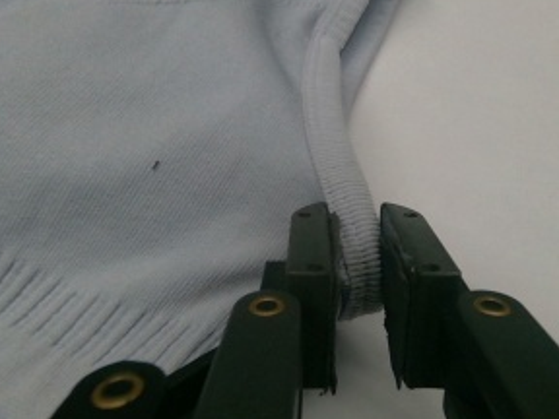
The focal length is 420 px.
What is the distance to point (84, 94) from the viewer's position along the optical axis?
17.4 centimetres

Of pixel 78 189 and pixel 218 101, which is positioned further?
pixel 218 101

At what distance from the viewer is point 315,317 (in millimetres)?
76

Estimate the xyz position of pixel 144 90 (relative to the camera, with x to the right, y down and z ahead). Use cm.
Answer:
(-5.3, -4.8, 17.4)

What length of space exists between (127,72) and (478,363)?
0.170m

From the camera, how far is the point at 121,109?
0.171 m

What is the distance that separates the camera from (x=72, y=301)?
0.119 m

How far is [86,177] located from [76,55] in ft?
0.224

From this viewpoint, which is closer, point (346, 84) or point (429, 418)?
point (429, 418)

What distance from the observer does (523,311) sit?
64 millimetres

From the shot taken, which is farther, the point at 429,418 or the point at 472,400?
the point at 429,418

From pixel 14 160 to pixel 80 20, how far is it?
0.243 ft

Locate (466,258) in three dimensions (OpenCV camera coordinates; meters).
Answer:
(0.064, 0.017, 0.139)

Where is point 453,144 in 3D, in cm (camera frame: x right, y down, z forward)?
(7.0, -2.6, 16.5)

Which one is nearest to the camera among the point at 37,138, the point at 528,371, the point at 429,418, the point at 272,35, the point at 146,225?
the point at 528,371

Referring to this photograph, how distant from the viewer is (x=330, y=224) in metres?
0.099

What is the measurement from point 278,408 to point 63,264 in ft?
0.337

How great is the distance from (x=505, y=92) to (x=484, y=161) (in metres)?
0.044

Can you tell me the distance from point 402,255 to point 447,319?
1.6cm

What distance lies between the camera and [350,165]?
0.414 feet

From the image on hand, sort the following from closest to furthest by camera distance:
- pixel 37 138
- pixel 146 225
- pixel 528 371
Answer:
pixel 528 371
pixel 146 225
pixel 37 138

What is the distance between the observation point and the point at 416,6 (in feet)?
0.697

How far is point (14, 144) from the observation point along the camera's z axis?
160 mm
